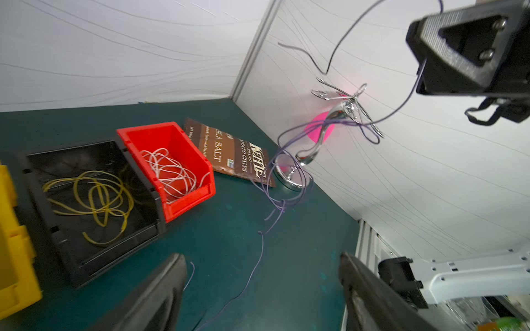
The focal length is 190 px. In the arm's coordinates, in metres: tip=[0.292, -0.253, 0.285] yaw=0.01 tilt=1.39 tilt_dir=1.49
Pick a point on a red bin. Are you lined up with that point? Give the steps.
Red bin: pixel (189, 206)
Going straight down, the gripper lands: below the picture
Gap right in the picture ≈ -0.034 m
Gap up in the picture ≈ 0.188 m
Picture right, in the arm's axes = (cos(yaw), sin(yaw)) = (cos(0.01), sin(0.01)) = (1.000, 0.010)
Picture up, in the arm's axes = (-sin(yaw), cos(yaw)) = (-0.010, 1.000)
Move = gap right × picture right + gap up × picture up = -0.034 × (1.000, 0.010) + 0.188 × (-0.010, 1.000) = (-0.036, 0.188) m
Goal = tip + move = (0.292, -0.253) + (-0.036, 0.188) = (0.256, -0.065) m
Length of the move = √((-0.036)² + 0.188²) = 0.191 m
Lined up (within 0.02 m)? 0.191 ≥ 0.02, so no
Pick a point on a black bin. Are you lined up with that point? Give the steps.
Black bin: pixel (114, 251)
Going straight down, the gripper lands: below the picture
Gap right in the picture ≈ -0.107 m
Gap up in the picture ≈ 0.084 m
Picture right, in the arm's axes = (cos(yaw), sin(yaw)) = (cos(0.01), sin(0.01)) = (1.000, 0.010)
Picture up, in the arm's axes = (-sin(yaw), cos(yaw)) = (-0.010, 1.000)
Move = gap right × picture right + gap up × picture up = -0.107 × (1.000, 0.010) + 0.084 × (-0.010, 1.000) = (-0.108, 0.083) m
Goal = tip + move = (0.292, -0.253) + (-0.108, 0.083) = (0.184, -0.170) m
Length of the move = √((-0.108)² + 0.083²) = 0.136 m
Lined up (within 0.02 m)? 0.136 ≥ 0.02, so no
